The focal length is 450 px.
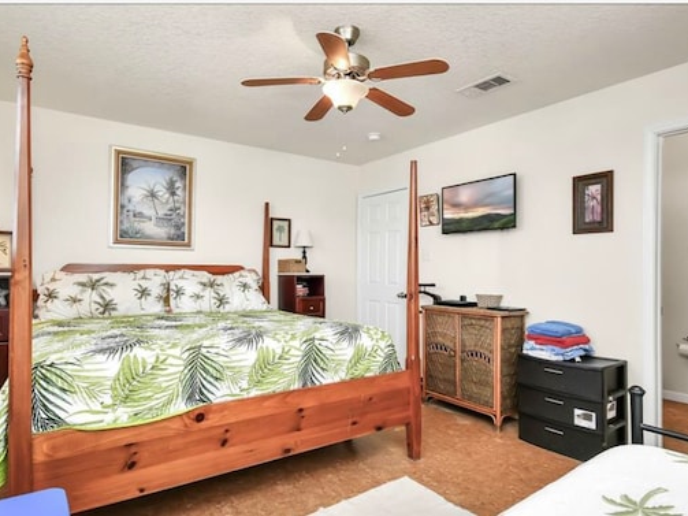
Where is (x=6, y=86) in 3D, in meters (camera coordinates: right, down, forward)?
(-2.36, -1.19, 3.09)

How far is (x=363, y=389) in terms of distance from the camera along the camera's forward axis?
2563 mm

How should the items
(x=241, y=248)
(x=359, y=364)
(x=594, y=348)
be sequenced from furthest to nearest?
(x=241, y=248) > (x=594, y=348) > (x=359, y=364)

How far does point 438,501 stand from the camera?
2.20 m

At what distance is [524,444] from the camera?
3.01 m

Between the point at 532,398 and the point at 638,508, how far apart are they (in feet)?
7.45

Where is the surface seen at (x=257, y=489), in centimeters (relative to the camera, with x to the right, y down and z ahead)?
(-45, 121, 233)

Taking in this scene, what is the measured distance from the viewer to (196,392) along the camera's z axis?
79.5 inches

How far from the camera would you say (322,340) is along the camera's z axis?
2.45 m

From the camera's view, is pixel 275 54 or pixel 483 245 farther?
pixel 483 245

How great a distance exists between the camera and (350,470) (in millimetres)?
2573

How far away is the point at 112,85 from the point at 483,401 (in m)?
3.47

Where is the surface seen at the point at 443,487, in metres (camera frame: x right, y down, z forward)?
(0.52, 1.21, 2.36)

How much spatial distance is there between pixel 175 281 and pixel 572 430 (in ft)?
9.97

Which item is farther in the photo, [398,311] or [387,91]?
[398,311]

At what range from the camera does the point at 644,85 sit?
2892mm

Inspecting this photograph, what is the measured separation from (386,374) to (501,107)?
222cm

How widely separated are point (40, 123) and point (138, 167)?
77 centimetres

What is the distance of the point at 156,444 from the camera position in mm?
1904

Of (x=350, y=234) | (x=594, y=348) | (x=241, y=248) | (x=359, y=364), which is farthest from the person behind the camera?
(x=350, y=234)

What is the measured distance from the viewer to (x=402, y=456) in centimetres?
277

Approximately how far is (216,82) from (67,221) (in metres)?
1.78

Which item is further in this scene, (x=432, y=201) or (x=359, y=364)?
(x=432, y=201)
